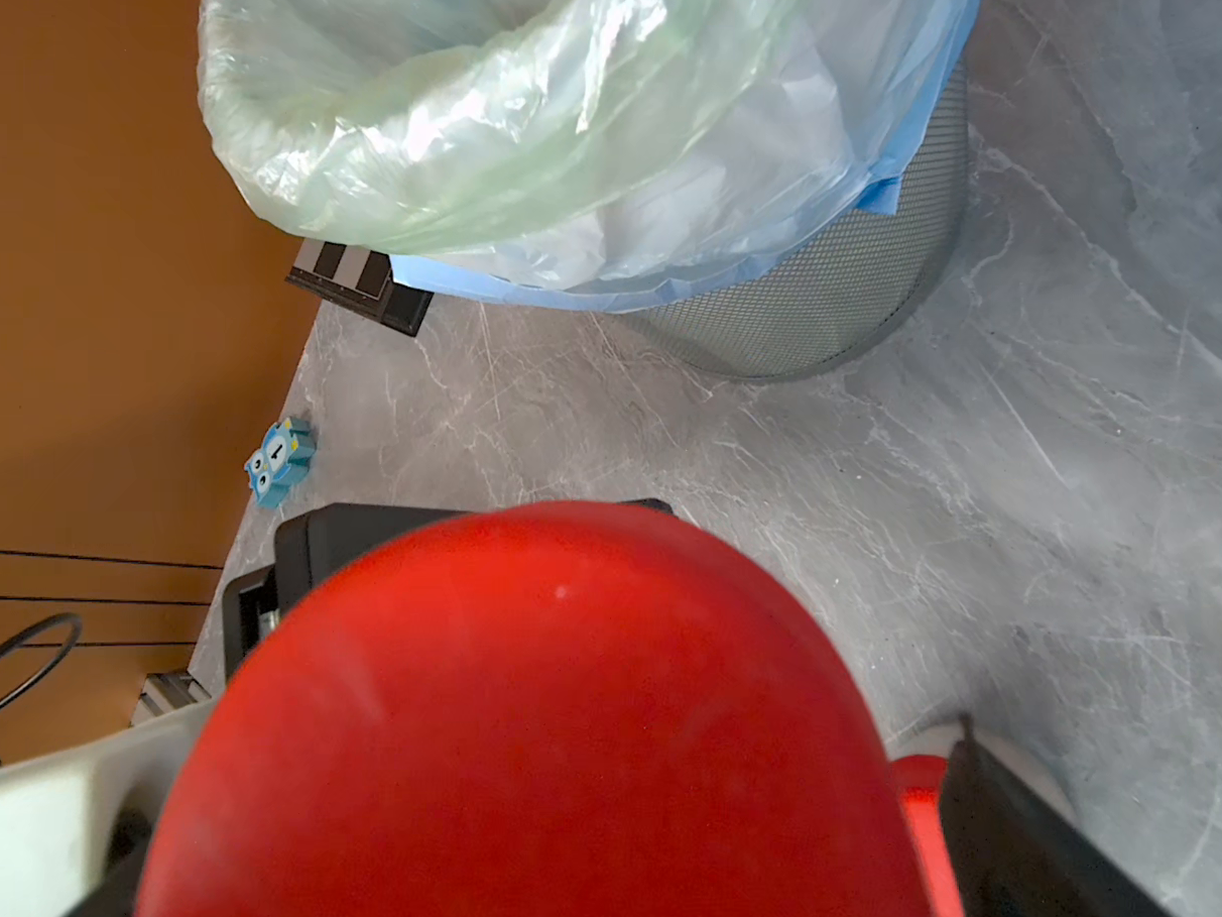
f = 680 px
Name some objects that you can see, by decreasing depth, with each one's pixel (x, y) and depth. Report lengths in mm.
- small blue toy: [283, 458]; 604 mm
- black plastic part: [402, 309]; 569 mm

